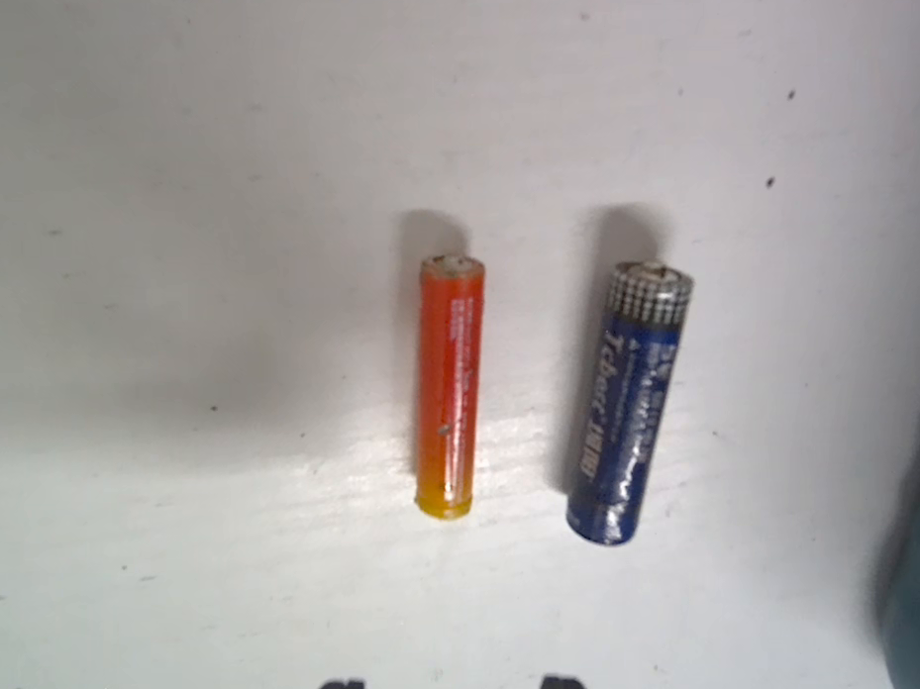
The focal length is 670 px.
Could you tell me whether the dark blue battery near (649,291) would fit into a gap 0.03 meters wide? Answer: Yes.
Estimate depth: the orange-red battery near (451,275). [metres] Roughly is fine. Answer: 0.10 meters.
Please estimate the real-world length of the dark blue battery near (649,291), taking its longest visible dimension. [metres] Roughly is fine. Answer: 0.05 meters.
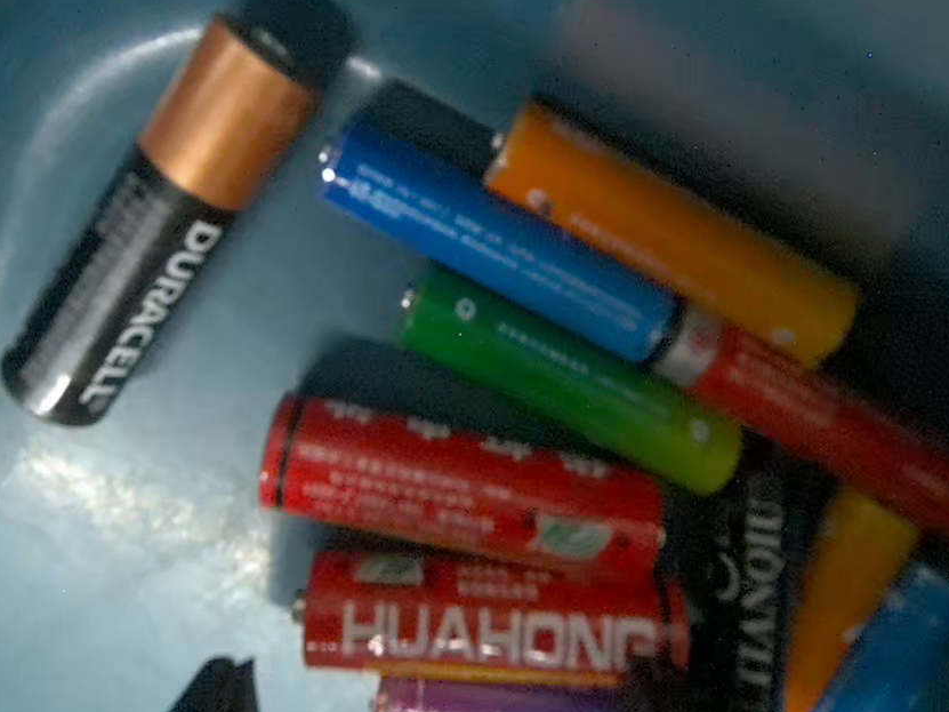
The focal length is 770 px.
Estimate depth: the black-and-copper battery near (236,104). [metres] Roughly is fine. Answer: 0.08 meters.
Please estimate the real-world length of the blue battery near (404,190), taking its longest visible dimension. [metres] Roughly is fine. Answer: 0.04 meters.
